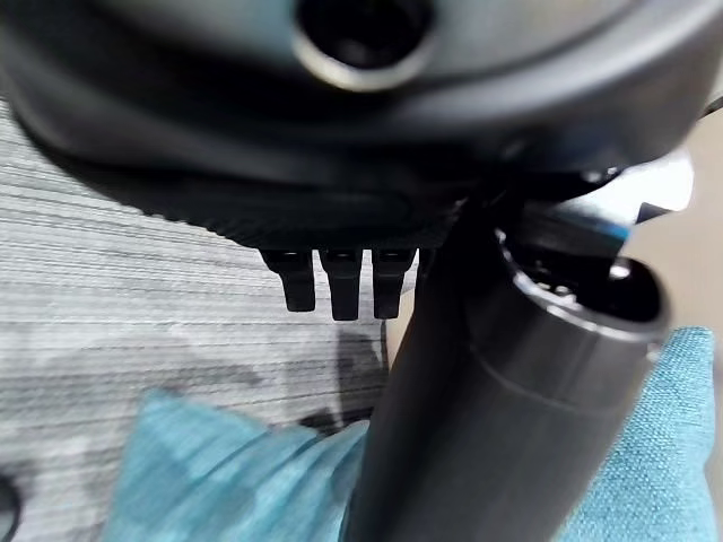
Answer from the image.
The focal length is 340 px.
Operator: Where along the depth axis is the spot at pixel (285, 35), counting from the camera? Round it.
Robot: Estimated at 0.04 m.
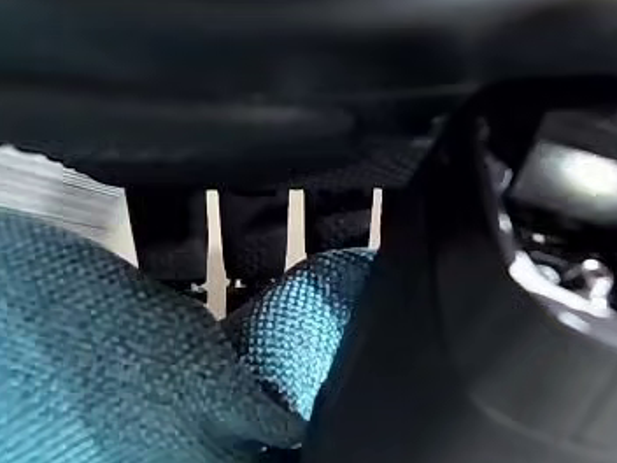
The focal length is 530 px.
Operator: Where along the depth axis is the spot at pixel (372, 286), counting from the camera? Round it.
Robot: Estimated at 0.08 m.
